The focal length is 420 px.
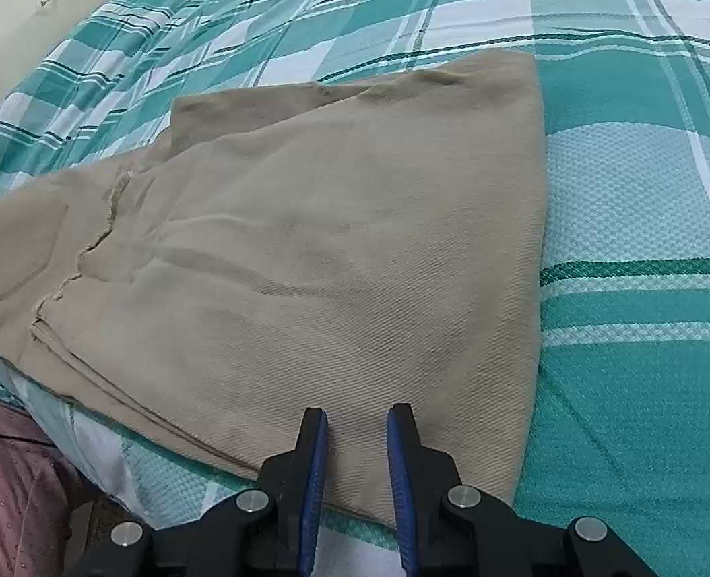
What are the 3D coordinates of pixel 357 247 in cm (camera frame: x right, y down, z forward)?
(0.1, -1.6, 16.3)

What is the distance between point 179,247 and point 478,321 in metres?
0.161

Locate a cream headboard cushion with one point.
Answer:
[13, 33]

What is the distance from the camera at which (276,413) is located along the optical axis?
143 millimetres

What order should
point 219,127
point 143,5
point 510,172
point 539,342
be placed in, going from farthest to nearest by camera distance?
1. point 143,5
2. point 219,127
3. point 510,172
4. point 539,342

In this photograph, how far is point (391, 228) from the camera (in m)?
0.162

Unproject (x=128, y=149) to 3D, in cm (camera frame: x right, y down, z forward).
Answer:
(-28.3, -17.9, 44.4)

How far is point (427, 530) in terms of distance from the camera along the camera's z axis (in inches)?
2.84

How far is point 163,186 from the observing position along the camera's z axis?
272 millimetres

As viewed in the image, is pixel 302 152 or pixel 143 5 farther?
pixel 143 5

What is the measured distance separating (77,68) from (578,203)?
102.8cm

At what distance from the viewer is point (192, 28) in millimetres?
630

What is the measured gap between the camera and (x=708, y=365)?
8.9 centimetres

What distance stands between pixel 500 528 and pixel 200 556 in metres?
0.057

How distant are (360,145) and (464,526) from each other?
17.2 centimetres

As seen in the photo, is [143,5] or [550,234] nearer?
[550,234]

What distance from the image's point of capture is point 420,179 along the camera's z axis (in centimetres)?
17.0

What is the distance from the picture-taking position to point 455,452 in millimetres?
114
